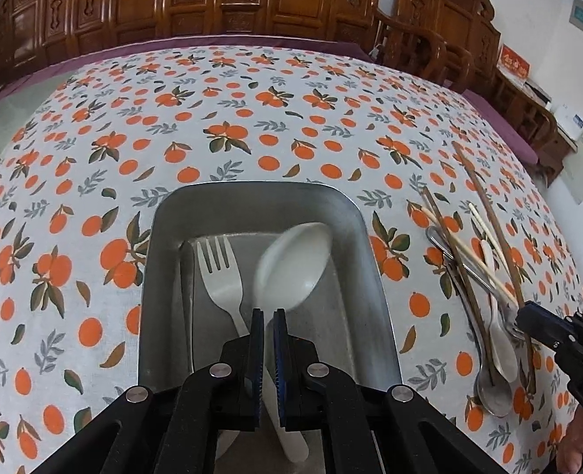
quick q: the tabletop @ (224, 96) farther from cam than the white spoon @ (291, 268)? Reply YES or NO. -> YES
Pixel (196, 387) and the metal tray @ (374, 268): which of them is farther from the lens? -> metal tray @ (374, 268)
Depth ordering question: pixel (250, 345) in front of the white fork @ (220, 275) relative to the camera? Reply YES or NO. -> YES
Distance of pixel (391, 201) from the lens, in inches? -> 10.0
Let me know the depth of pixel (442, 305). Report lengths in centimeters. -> 19.9
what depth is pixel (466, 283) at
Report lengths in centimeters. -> 21.0
